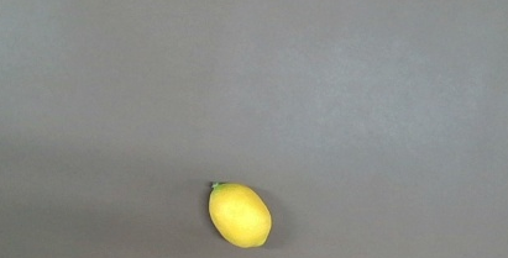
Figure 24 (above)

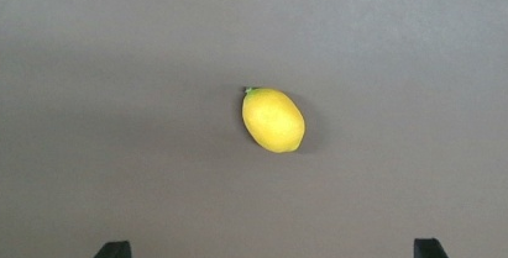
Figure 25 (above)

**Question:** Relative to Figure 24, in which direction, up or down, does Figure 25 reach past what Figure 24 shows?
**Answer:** down

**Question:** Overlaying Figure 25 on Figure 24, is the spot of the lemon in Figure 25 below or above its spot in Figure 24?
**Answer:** above

